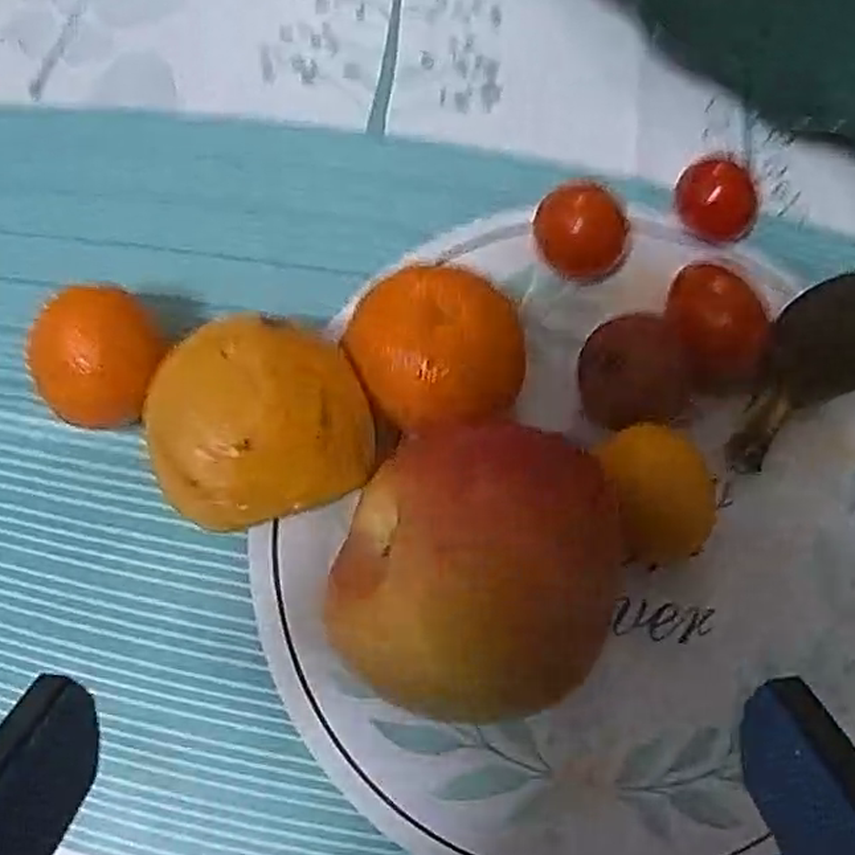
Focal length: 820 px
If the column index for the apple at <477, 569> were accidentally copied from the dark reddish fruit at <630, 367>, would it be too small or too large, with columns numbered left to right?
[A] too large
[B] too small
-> [A] too large
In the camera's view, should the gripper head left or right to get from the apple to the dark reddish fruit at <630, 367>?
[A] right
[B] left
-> [A] right
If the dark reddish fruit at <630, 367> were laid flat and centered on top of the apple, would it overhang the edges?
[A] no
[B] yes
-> [A] no
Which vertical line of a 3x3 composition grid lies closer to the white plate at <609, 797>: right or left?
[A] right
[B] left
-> [A] right
